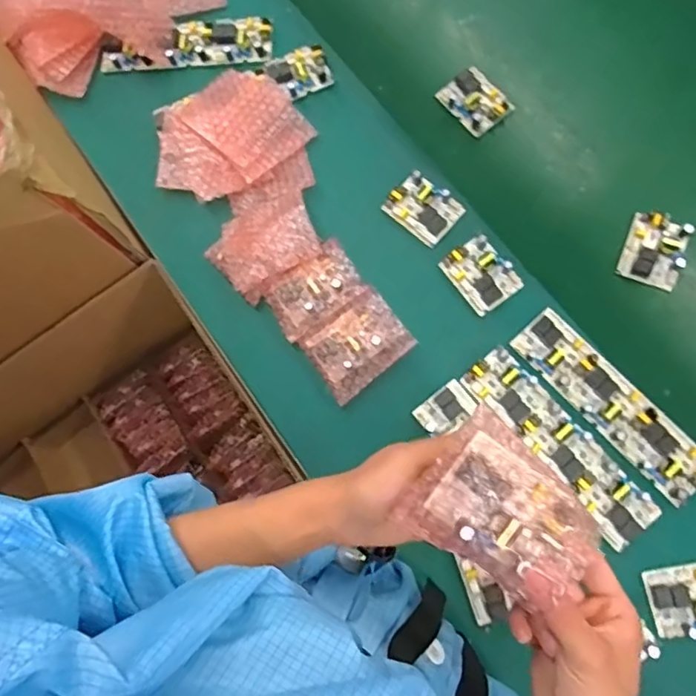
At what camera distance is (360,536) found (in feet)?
1.38

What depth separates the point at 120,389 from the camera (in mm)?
948

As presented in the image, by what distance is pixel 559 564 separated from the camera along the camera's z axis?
1.169 ft

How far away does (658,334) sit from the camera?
2.235 ft

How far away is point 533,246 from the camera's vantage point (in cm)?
71.6

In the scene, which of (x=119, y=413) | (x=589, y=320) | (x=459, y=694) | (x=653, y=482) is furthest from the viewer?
(x=119, y=413)

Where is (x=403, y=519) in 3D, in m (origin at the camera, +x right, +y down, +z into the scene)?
(0.037, 0.114, 0.391)

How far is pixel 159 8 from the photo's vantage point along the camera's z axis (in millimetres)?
811

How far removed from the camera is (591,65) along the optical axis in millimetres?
767

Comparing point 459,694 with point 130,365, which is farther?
point 130,365

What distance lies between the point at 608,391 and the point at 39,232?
0.64 metres

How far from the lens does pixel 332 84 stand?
30.54 inches

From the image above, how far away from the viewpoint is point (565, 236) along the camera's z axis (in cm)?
71.2

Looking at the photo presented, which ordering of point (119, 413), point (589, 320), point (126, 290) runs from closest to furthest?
point (589, 320), point (126, 290), point (119, 413)

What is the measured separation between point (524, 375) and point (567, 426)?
7.1 centimetres

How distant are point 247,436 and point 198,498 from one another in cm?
46.0

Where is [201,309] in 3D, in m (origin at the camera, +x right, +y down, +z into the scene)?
(-0.203, -0.054, 0.814)

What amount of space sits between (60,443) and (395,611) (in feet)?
2.48

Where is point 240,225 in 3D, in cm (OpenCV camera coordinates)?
(-13.2, -15.1, 72.4)

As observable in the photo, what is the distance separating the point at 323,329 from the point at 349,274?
7.1 centimetres

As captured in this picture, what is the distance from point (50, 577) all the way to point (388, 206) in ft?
1.79

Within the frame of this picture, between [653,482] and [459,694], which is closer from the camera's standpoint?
[459,694]

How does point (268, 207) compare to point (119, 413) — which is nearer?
point (268, 207)
